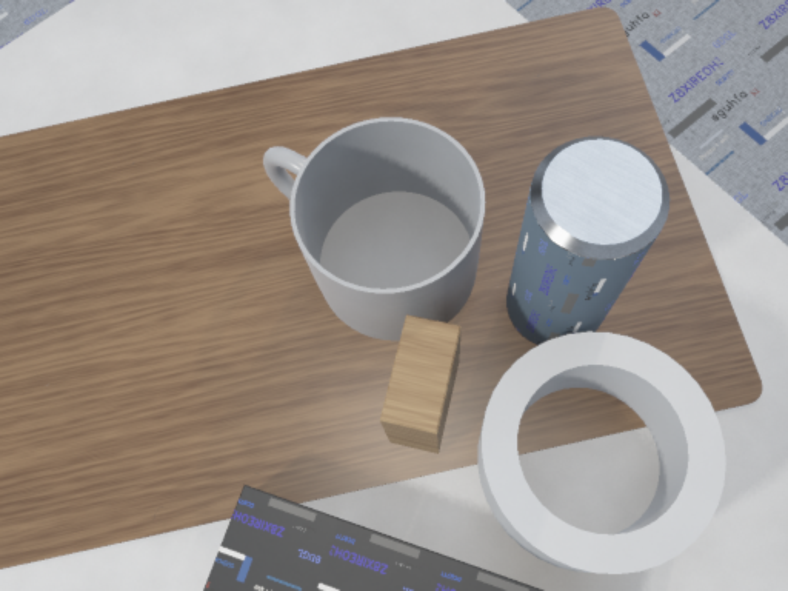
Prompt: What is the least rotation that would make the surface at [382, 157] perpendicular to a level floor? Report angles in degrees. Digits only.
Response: 0

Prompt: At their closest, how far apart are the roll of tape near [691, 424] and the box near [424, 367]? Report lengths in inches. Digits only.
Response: 0.7

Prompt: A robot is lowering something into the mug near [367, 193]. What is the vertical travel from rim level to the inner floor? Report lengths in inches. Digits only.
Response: 2.9

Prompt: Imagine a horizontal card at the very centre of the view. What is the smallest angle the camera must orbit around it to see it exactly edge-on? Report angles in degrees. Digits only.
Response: 70

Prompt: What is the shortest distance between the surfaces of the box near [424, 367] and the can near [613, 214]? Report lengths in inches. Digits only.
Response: 1.4

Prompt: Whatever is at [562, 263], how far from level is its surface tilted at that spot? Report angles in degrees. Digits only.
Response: 90

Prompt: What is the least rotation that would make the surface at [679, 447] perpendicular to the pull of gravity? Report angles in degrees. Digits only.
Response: 90

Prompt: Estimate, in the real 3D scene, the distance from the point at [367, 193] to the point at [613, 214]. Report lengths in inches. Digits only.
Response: 7.1

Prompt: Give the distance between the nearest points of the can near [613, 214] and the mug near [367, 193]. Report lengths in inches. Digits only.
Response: 0.7

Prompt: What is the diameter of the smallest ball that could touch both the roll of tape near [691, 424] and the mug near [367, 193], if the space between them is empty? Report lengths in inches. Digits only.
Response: 1.8

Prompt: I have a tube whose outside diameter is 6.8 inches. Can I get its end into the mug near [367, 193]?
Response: no

